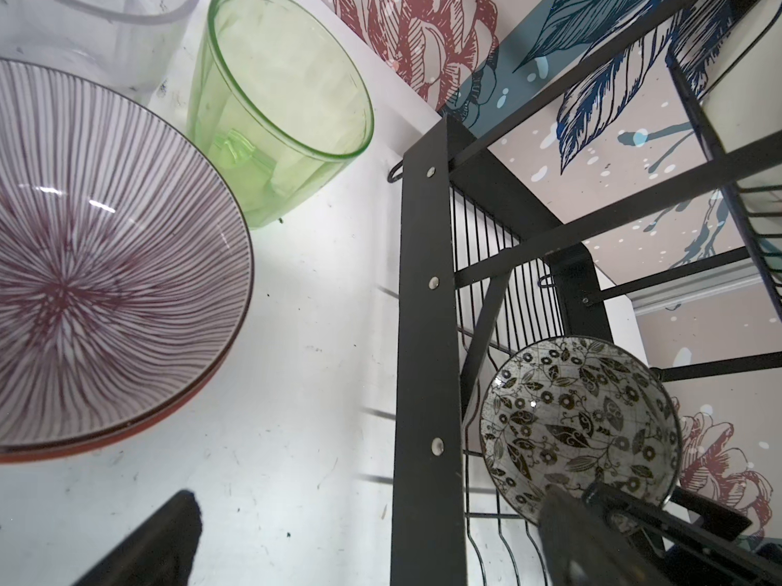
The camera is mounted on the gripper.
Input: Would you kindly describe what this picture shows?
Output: A gripper is at a patterned bowl by a black metal rack, with another bowl, a green cup and a clear container on a white surface nearby and floral decoration behind.
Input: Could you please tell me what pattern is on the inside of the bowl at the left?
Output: It has thin purple lines spreading out from its centre over a pale background.
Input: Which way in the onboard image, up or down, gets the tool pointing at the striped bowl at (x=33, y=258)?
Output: up
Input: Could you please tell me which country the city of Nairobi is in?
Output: Nairobi is in Kenya.
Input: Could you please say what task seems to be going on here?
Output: Moving dishes to or from a rack.
